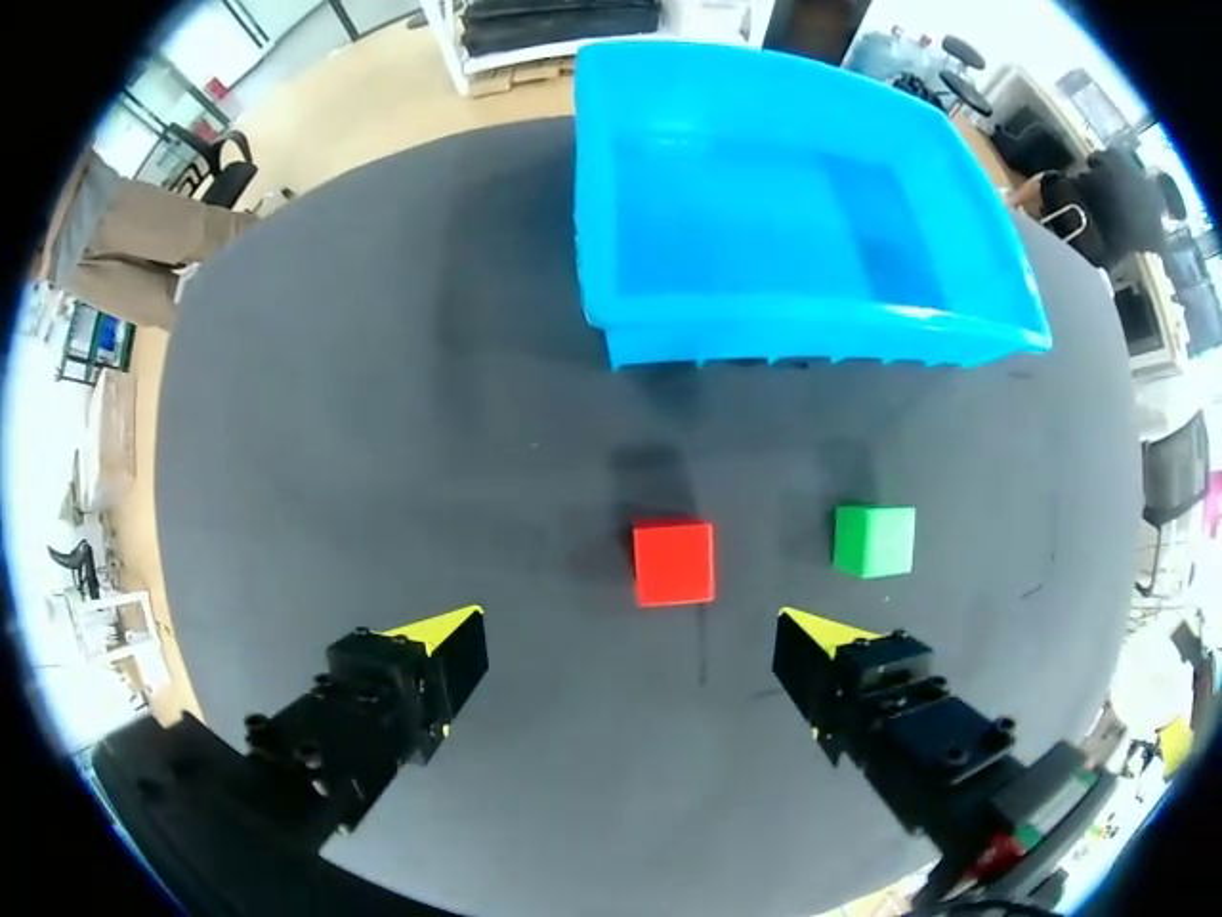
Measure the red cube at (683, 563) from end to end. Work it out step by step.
Real size ~ 2.9 cm
Edges: (634, 563), (713, 563)
Size in the image = 713 - 634 = 79 px
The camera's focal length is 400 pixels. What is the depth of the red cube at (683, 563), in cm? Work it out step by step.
Distance = focal length * real size / size in the image = 400 * 2.9 / 79 = 14.7 cm
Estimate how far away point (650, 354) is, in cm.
15.8
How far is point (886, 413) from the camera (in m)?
0.174
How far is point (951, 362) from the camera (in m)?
0.168
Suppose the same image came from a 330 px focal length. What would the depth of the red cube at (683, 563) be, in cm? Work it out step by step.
Distance = focal length * real size / size in the image = 330 * 2.9 / 79 = 12.1 cm
